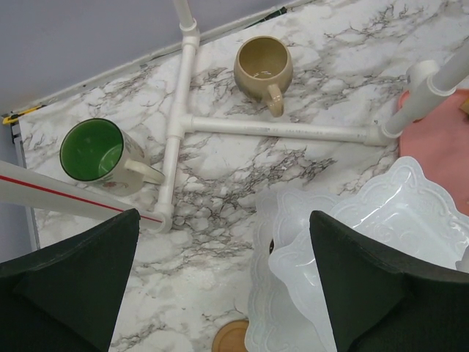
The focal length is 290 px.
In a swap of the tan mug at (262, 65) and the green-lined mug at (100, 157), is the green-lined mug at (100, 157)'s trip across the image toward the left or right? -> right
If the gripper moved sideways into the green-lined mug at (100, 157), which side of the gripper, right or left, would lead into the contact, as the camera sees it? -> left
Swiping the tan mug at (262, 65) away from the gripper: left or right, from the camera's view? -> right
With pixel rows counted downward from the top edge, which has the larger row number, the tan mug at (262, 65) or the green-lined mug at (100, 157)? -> the green-lined mug
